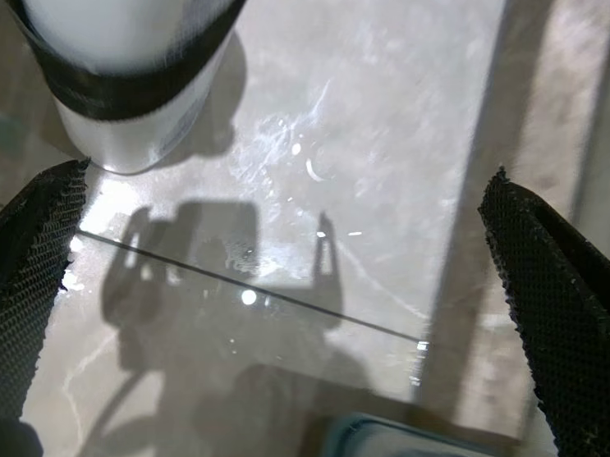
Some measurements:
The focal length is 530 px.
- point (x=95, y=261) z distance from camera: 29.4 cm
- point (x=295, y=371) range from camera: 32.4 cm
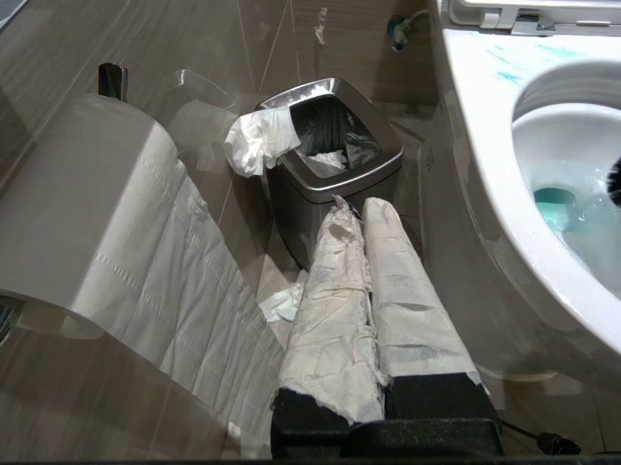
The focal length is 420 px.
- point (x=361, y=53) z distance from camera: 104.8 cm
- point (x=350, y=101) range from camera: 70.2 cm
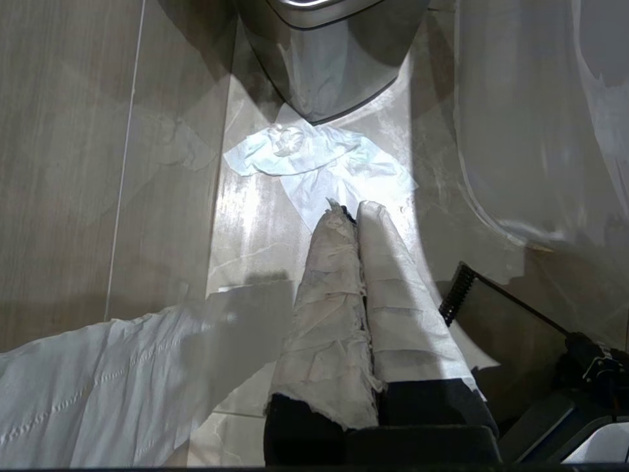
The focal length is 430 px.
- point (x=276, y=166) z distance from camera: 62.6 cm
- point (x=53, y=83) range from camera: 26.3 cm
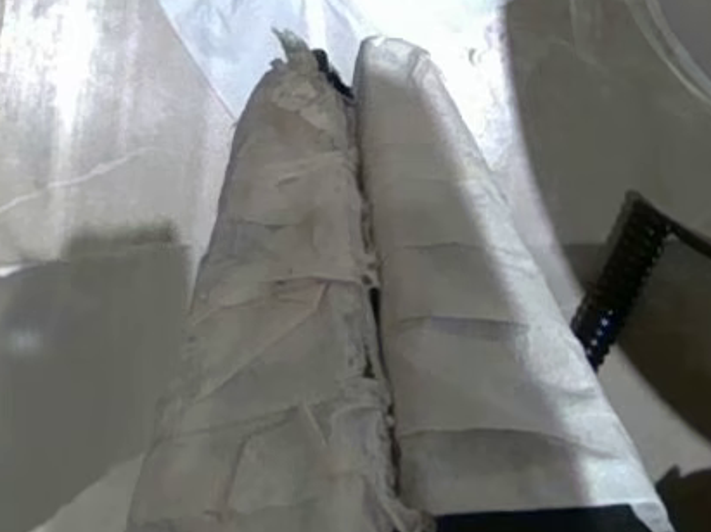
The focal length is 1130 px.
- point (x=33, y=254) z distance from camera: 61.2 cm
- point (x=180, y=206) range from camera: 61.5 cm
